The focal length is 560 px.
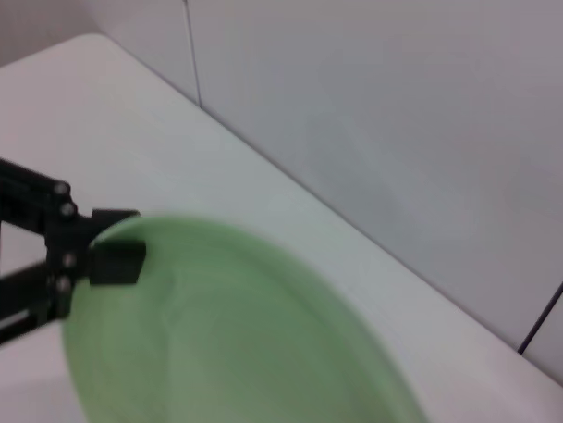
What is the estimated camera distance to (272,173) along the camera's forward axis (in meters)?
0.550

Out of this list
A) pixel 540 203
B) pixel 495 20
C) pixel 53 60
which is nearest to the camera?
pixel 495 20

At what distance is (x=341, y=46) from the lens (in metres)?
0.394

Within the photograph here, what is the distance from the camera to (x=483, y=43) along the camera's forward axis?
1.008 feet

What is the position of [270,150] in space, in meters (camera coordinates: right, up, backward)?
(-0.011, 0.060, -0.548)

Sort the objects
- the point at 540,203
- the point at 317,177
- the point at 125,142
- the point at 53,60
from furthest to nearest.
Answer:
the point at 53,60
the point at 125,142
the point at 317,177
the point at 540,203

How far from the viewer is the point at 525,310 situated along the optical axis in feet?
1.299

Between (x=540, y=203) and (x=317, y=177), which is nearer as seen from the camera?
(x=540, y=203)

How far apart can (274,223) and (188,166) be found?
0.114 metres

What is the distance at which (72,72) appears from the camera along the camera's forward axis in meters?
0.660

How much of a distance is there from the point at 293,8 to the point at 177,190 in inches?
8.19

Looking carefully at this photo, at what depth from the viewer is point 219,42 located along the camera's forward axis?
51.4cm

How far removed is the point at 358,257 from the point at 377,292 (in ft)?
0.125

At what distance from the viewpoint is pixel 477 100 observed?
331 millimetres

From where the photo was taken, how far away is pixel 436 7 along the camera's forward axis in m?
0.318

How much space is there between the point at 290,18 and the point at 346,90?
0.224 ft

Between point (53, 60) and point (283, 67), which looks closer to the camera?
point (283, 67)

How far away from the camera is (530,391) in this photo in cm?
40.4

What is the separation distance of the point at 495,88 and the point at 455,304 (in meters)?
0.199

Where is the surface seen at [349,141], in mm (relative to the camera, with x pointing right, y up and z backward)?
(54, 56, -444)

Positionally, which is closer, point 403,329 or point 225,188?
point 403,329

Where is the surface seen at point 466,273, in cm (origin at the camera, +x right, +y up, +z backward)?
(14.0, -4.7, -42.2)

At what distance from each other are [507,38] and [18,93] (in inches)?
21.04
